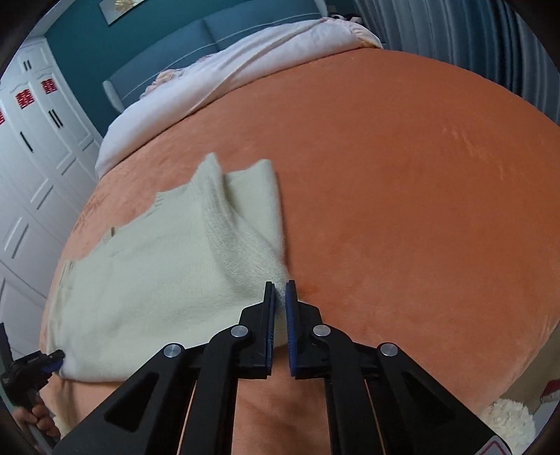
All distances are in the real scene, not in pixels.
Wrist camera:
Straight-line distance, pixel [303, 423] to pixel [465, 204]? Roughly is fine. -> 24 cm or so.
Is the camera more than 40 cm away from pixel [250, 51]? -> yep
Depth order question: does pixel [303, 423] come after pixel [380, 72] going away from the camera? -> nope
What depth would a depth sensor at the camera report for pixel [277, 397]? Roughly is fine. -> Somewhere near 13 cm.
